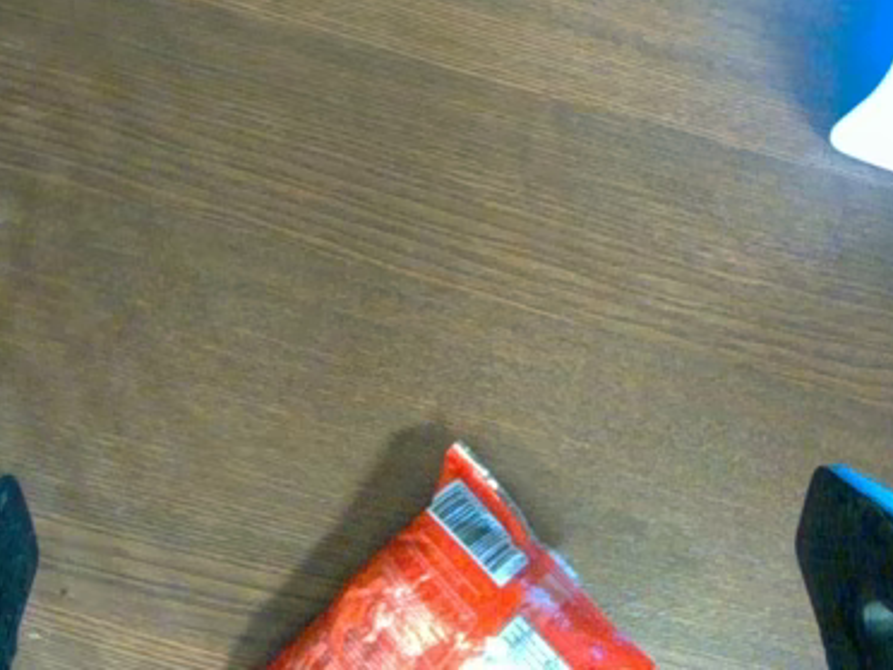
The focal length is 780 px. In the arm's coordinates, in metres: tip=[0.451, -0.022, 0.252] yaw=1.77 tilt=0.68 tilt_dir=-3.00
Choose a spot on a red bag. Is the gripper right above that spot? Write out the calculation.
Red bag: at (464, 599)
Where the gripper would land: (390, 443)
Gap right in the image ≈ 0.029 m
Gap up in the image ≈ -0.056 m
Image right, in the arm's axes = (cos(yaw), sin(yaw)) = (cos(1.77), sin(1.77)) = (-0.198, 0.980)
Image up, in the arm's axes = (-sin(yaw), cos(yaw)) = (-0.980, -0.198)
Move = gap right × image right + gap up × image up = 0.029 × (-0.198, 0.980) + (-0.056) × (-0.980, -0.198) = (0.049, 0.040) m
New position = tip + move = (0.451, -0.022) + (0.049, 0.040) = (0.500, 0.018) m
Length of the move = √(0.049² + 0.040²) = 0.063 m
Lined up (within 0.02 m)? 0.063 ≥ 0.02, so no
